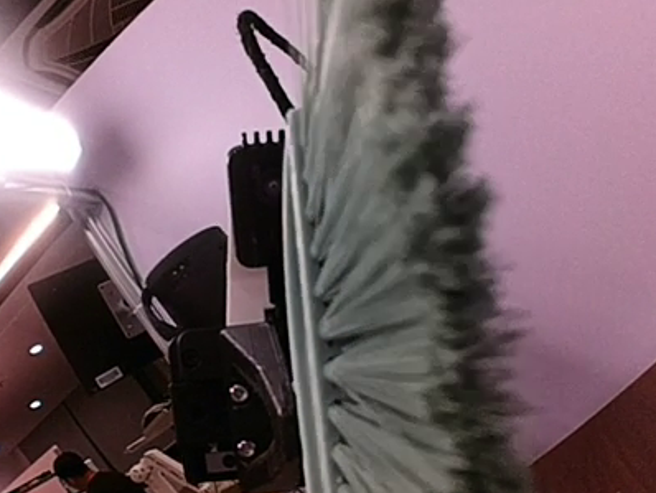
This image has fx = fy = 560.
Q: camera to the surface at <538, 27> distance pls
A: Approximately 73.3 centimetres.
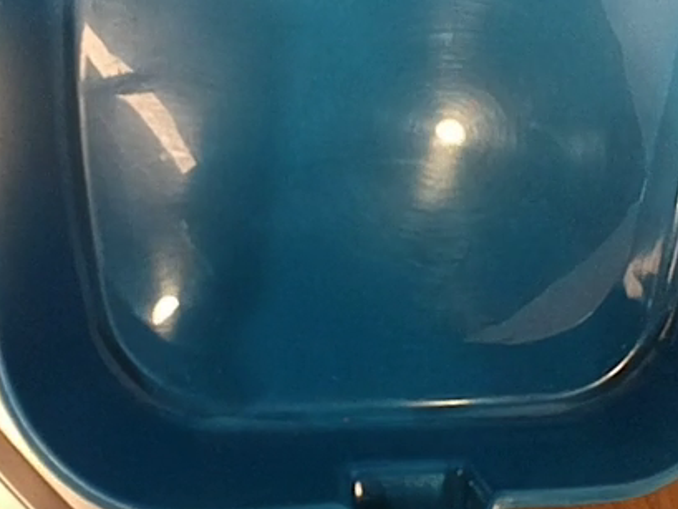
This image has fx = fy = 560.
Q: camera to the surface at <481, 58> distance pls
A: Approximately 8.4 centimetres.
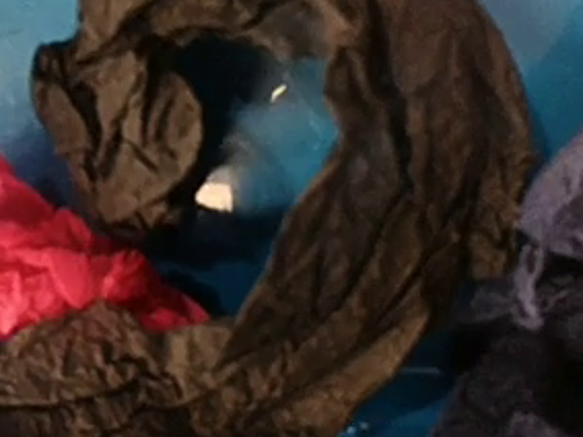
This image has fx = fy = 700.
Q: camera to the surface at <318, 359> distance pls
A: Approximately 7.6 centimetres.
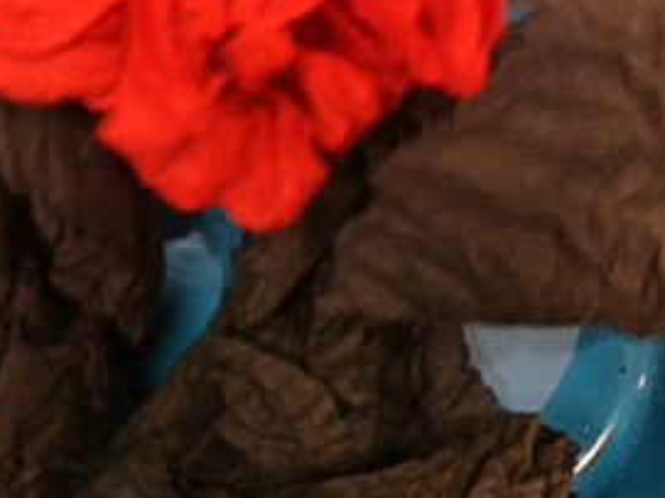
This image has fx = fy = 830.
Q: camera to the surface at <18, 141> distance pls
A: Approximately 7.0 centimetres.
